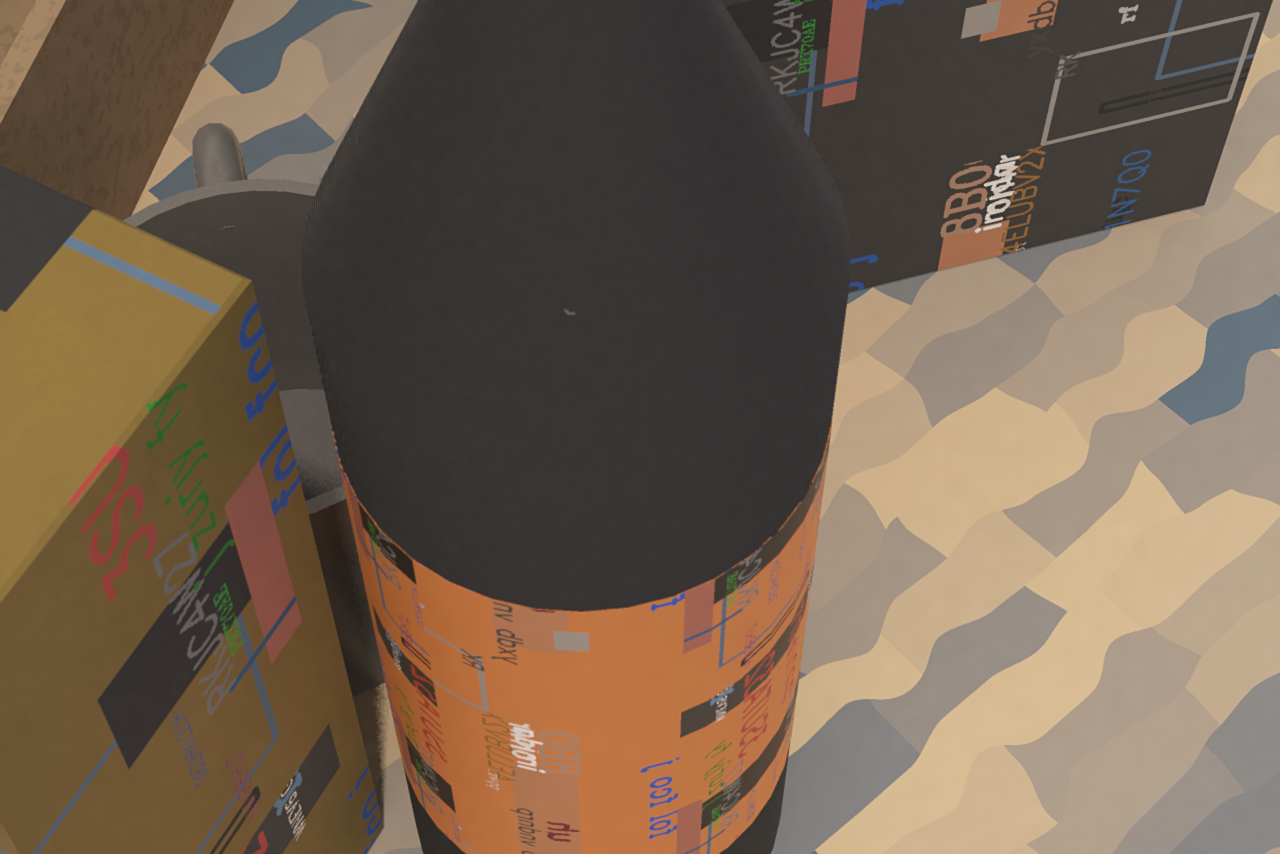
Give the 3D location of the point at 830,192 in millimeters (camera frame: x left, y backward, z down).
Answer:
(-26, -314, -32)

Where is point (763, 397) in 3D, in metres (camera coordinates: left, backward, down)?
(-0.016, -0.300, -0.004)

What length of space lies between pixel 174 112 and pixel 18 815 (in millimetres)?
289

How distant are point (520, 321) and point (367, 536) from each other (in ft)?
0.24

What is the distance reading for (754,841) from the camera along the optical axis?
1.441 ft

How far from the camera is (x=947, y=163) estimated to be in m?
0.51

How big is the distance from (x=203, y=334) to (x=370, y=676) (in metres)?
0.19

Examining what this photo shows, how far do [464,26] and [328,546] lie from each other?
0.612ft

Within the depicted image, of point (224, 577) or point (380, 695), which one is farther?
point (380, 695)

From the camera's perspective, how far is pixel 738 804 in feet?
1.35

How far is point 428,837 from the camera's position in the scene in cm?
44.3

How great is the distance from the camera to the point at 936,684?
1.598 feet

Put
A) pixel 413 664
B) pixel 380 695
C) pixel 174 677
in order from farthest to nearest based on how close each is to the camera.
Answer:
1. pixel 380 695
2. pixel 413 664
3. pixel 174 677

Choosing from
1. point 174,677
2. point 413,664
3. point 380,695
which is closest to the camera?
point 174,677

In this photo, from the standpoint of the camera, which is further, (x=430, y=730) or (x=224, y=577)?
(x=430, y=730)

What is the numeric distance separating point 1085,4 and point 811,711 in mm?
158

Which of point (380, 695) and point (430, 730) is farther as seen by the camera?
point (380, 695)

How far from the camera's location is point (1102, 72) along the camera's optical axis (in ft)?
1.64

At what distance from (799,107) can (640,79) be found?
0.704 feet

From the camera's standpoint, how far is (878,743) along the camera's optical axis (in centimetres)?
48.0

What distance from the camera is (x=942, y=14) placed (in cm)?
46.6

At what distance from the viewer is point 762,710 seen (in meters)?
0.39

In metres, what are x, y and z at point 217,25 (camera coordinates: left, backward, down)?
(0.108, -0.584, -0.102)
